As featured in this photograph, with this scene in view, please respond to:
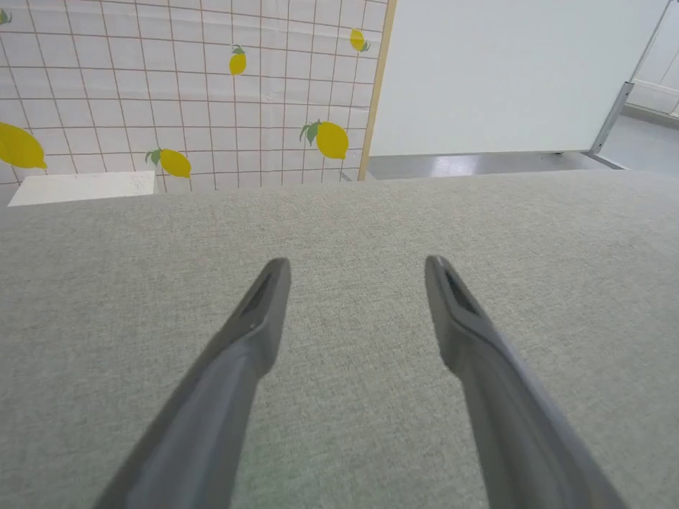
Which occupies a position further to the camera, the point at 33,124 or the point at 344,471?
the point at 33,124

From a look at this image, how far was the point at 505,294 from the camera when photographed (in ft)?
0.68

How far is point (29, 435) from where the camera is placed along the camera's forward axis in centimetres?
11.9

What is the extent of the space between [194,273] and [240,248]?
3.3cm

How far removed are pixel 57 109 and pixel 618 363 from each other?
0.81 metres

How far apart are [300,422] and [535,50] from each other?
1.31 metres

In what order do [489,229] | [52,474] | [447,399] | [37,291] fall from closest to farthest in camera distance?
[52,474] → [447,399] → [37,291] → [489,229]

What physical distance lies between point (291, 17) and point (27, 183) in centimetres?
57.3

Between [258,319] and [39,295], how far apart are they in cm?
14.9

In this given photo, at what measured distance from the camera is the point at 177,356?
0.493 feet

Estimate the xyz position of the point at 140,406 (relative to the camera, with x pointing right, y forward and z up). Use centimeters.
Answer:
(-7.5, 13.2, -5.7)

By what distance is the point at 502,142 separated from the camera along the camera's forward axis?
4.074ft

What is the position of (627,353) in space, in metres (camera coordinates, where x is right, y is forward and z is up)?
(0.153, 0.183, -0.053)

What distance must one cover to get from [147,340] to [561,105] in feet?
4.95

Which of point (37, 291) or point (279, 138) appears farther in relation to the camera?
point (279, 138)

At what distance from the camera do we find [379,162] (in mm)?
1107

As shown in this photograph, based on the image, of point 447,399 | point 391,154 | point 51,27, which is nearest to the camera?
point 447,399

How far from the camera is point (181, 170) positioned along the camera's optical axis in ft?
2.41

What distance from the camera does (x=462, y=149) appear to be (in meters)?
1.20

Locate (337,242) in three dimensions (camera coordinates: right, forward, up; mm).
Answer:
(-2, 232, 9)

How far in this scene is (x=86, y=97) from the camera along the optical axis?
0.59 meters

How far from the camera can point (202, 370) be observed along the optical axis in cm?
7.2
